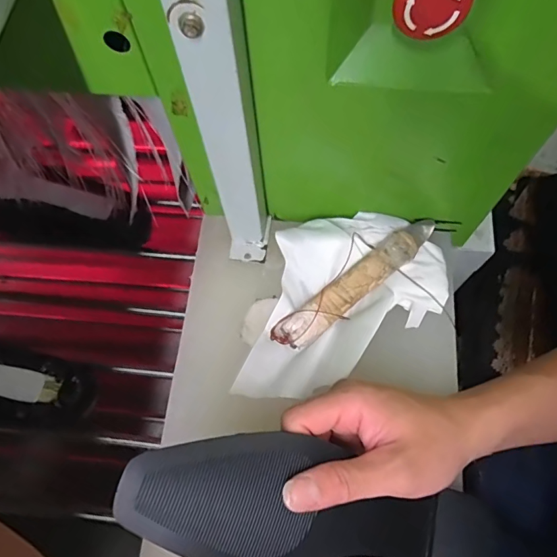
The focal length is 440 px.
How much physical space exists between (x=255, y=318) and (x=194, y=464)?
0.158 metres

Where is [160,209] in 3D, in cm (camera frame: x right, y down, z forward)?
(-13.6, -7.9, 51.6)

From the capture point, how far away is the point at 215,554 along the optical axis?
253mm

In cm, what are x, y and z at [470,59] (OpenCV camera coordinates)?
(11.3, -12.8, 26.2)

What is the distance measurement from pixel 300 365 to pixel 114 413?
0.358 metres

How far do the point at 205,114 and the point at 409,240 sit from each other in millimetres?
213

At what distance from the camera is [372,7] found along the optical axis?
24.7 centimetres

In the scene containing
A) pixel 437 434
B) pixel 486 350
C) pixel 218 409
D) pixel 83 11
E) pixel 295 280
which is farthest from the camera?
pixel 486 350

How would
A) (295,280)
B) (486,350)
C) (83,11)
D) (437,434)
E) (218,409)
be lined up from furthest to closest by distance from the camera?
(486,350), (295,280), (218,409), (437,434), (83,11)

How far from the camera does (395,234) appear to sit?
0.394 meters

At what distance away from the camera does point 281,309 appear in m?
0.395

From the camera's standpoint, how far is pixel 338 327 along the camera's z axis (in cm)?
37.9

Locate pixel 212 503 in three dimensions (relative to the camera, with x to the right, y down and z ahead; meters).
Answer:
(-0.038, 0.131, 0.257)

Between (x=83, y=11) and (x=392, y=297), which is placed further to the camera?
(x=392, y=297)

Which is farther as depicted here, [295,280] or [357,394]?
[295,280]

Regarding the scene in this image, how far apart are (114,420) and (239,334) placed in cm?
31.7

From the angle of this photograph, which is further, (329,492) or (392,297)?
(392,297)

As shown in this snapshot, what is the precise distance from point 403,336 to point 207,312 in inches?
6.85

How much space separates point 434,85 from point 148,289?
0.522m

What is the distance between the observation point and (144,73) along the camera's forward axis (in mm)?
279

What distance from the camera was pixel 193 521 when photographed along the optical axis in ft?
0.825

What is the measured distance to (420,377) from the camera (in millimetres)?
371

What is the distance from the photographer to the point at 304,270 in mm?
398
